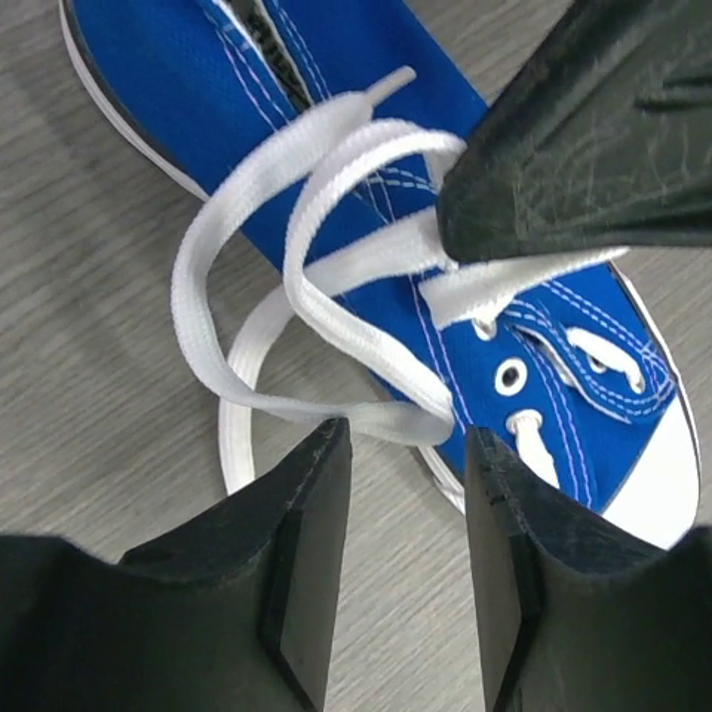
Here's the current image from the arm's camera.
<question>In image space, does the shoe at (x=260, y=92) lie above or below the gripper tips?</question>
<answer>Above</answer>
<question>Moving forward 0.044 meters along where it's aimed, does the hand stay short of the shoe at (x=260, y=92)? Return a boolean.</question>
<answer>False</answer>
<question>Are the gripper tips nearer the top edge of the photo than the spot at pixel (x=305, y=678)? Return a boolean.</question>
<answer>True</answer>
